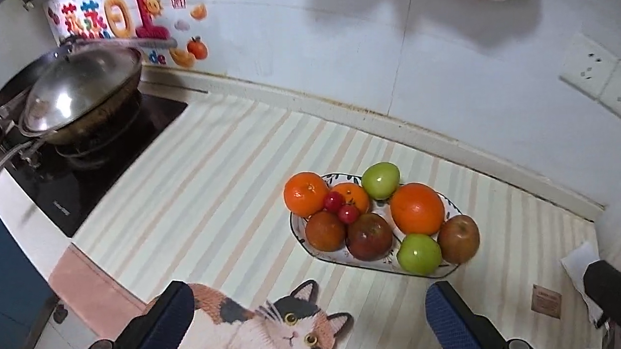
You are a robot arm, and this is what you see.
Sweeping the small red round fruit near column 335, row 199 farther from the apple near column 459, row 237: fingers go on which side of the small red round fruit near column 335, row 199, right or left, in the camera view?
Right.

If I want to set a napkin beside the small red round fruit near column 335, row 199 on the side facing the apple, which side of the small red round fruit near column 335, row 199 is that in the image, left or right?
Right.

